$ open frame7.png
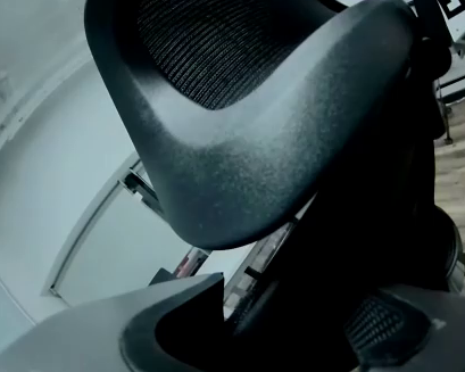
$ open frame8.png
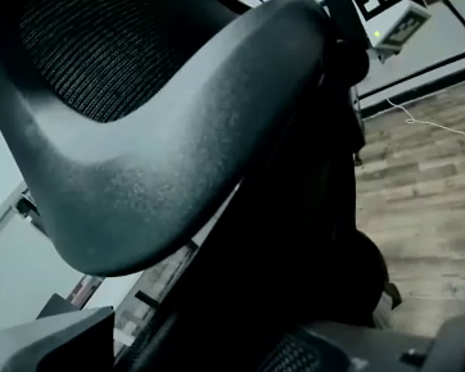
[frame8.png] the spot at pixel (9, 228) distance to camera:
0.90 m
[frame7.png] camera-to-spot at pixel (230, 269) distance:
0.87 m
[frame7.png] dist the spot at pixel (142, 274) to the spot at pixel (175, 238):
0.47 m
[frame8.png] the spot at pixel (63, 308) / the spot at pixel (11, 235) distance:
0.79 m
